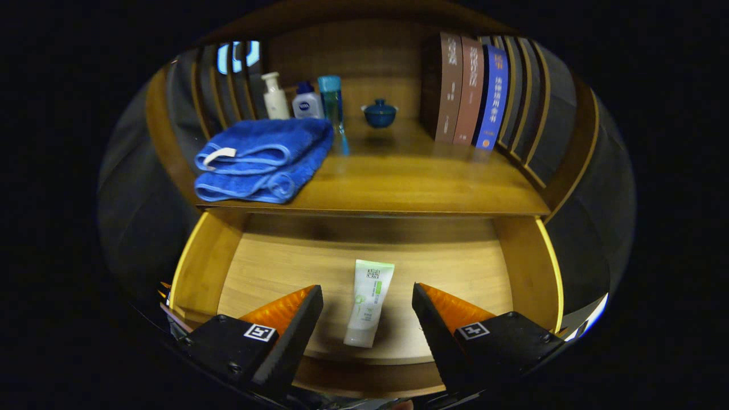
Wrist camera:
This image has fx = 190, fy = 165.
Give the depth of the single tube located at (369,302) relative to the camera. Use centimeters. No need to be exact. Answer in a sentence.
The single tube located at (369,302) has a depth from the camera of 21cm.
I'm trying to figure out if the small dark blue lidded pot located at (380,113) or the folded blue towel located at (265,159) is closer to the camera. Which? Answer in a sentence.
Of the small dark blue lidded pot located at (380,113) and the folded blue towel located at (265,159), nearest the camera position is the folded blue towel.
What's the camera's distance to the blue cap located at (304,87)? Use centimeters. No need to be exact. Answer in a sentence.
From the lens, the blue cap located at (304,87) is about 26cm away.
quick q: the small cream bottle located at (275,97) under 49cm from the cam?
yes
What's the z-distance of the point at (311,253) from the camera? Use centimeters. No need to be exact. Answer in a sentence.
The camera is separated from the point at (311,253) by 28cm.
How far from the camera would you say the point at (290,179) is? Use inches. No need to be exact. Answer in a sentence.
Seen from the camera, the point at (290,179) lies at a depth of 7in.
